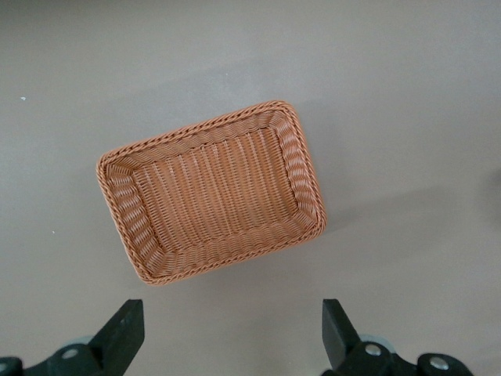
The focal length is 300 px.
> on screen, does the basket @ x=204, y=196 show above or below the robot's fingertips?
In the camera image, the basket @ x=204, y=196 is above the robot's fingertips.
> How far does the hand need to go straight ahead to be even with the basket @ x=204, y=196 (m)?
It's 0.400 m.
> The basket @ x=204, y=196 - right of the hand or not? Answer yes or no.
No
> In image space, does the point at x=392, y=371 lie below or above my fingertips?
The point at x=392, y=371 appears below the fingertips in the photo.
